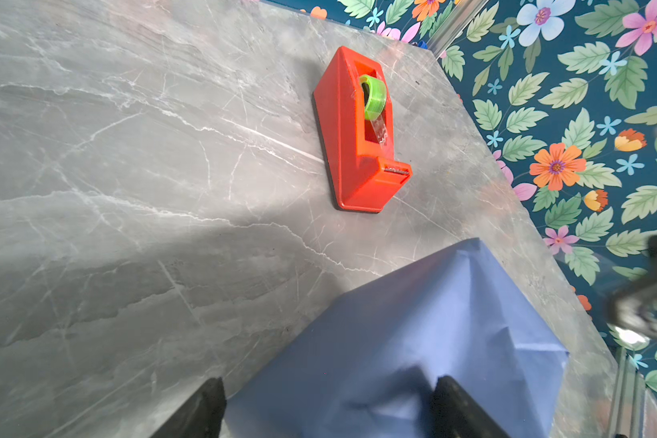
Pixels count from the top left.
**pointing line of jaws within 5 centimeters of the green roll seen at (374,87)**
No.

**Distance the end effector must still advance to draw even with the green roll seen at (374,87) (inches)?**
About 9.5 inches.

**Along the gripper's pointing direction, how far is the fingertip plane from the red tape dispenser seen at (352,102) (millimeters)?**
About 233 millimeters.

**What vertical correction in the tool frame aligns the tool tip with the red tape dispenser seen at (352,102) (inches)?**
Up: 3.2 inches.

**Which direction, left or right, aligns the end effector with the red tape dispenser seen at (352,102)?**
Right.

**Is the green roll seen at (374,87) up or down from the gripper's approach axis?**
Up.

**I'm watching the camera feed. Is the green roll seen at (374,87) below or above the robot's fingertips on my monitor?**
Above.

